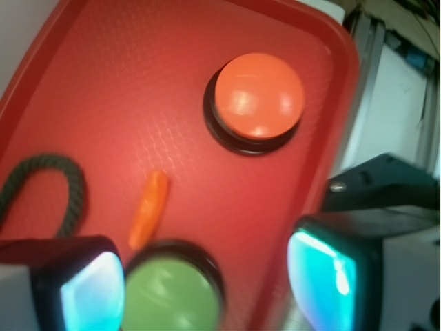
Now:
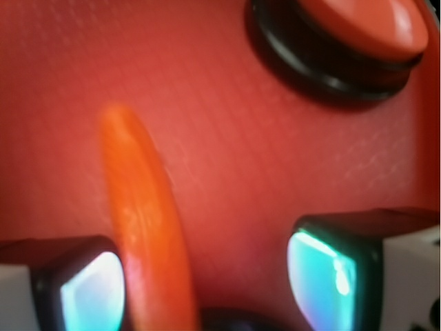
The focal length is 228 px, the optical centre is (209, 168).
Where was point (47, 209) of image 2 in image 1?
[113, 194]
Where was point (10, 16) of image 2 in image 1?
[86, 97]
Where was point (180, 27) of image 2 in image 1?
[172, 109]
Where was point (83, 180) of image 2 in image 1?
[128, 183]
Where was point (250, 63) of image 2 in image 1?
[205, 129]
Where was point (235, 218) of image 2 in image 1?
[189, 203]
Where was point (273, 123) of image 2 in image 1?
[212, 161]
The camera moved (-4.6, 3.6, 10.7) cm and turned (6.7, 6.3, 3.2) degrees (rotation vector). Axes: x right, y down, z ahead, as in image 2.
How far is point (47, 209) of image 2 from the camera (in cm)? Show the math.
Same point in image 1: (113, 194)
Lens distortion: too large to triangulate
Depth by eye ≈ 7.7 cm
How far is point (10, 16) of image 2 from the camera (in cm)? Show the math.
Same point in image 1: (86, 97)
Lens distortion: too large to triangulate
Depth by eye ≈ 9.2 cm
